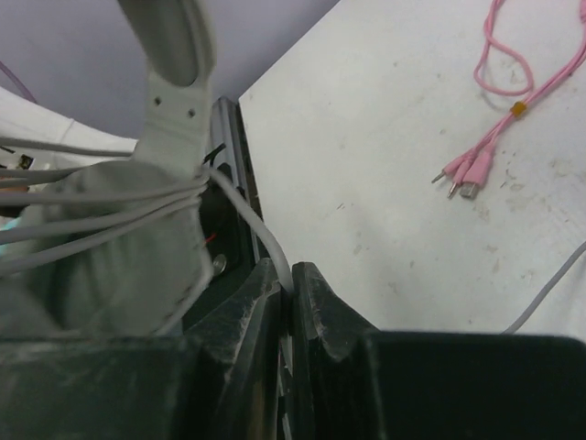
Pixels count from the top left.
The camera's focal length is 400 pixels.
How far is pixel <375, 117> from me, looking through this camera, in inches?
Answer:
Around 18.3 inches
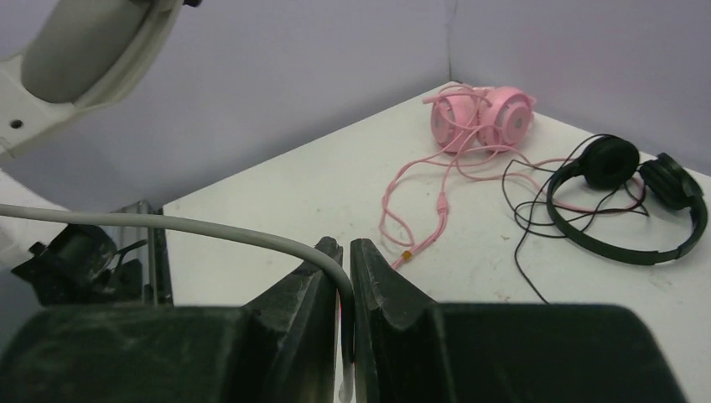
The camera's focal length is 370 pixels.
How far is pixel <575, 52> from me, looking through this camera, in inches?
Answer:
Around 23.0 inches
